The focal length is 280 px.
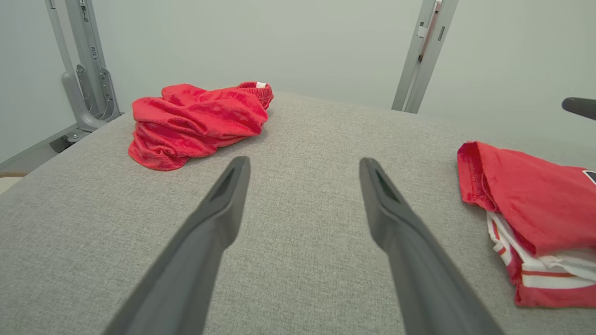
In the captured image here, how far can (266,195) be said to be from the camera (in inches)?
11.26

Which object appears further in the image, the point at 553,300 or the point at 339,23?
the point at 339,23

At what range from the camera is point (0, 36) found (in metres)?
0.625

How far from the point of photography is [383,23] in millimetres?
707

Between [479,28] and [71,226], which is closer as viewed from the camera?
[71,226]

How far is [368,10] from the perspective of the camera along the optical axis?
0.696 metres

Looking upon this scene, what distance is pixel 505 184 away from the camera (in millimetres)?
283

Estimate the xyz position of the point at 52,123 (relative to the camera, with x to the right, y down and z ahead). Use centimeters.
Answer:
(-78.5, -13.8, 83.1)

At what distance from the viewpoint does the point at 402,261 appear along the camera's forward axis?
0.239ft

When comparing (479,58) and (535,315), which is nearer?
(535,315)

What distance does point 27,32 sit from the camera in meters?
0.682

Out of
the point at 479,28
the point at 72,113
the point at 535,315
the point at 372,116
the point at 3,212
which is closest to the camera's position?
the point at 535,315

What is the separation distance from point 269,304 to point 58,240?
19.3 centimetres

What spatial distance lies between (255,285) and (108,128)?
0.335m

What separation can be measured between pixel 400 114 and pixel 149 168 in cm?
41.8

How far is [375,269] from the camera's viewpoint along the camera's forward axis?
0.771 feet

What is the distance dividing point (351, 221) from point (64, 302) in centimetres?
24.3

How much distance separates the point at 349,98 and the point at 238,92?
0.546 metres

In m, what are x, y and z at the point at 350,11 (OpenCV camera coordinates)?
(0.142, -0.419, 0.704)

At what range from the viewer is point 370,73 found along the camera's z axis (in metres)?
0.785

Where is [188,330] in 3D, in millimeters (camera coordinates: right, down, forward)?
(-24, 36, 61)

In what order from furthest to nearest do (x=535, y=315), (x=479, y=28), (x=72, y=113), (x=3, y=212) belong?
(x=72, y=113)
(x=479, y=28)
(x=3, y=212)
(x=535, y=315)

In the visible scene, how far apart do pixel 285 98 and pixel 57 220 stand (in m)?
0.374
